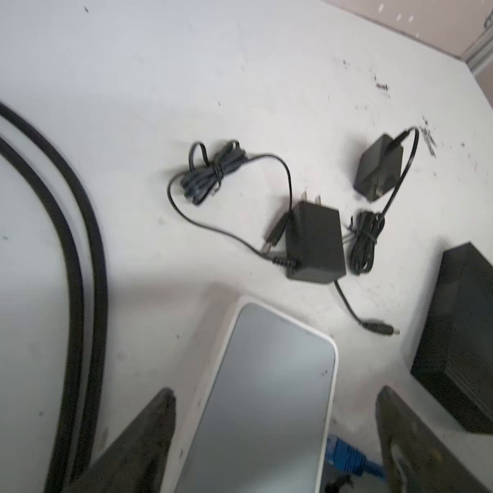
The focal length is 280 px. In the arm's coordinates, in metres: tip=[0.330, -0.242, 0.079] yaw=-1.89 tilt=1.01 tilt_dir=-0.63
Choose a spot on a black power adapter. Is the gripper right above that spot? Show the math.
Black power adapter: at (312, 243)
Going straight down, the gripper lands at: (228, 399)
Offset right in the picture ≈ 0.051 m
Offset up in the picture ≈ 0.085 m
Picture right, in the arm's axes = (cos(yaw), sin(yaw)) = (cos(-1.89), sin(-1.89)) = (-0.314, -0.949)
Picture up, in the arm's axes = (-sin(yaw), cos(yaw)) = (0.949, -0.314)
Move = offset right × picture right + offset up × picture up = 0.051 × (-0.314, -0.949) + 0.085 × (0.949, -0.314) = (0.065, -0.075) m
New position = tip + move = (0.330, -0.242) + (0.065, -0.075) = (0.395, -0.317) m
Distance to move = √(0.065² + (-0.075)²) = 0.099 m
Lined up (within 0.02 m)? 0.099 ≥ 0.02, so no
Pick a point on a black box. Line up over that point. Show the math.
Black box: at (466, 341)
Going straight down, the gripper lands at: (228, 399)
Offset right in the picture ≈ 0.187 m
Offset up in the picture ≈ 0.034 m
Picture right, in the arm's axes = (cos(yaw), sin(yaw)) = (cos(-1.89), sin(-1.89)) = (-0.314, -0.949)
Picture up, in the arm's axes = (-sin(yaw), cos(yaw)) = (0.949, -0.314)
Move = offset right × picture right + offset up × picture up = 0.187 × (-0.314, -0.949) + 0.034 × (0.949, -0.314) = (-0.026, -0.188) m
New position = tip + move = (0.330, -0.242) + (-0.026, -0.188) = (0.304, -0.430) m
Distance to move = √((-0.026)² + (-0.188)²) = 0.190 m
Lined up already (within 0.02 m)? 0.190 ≥ 0.02, so no
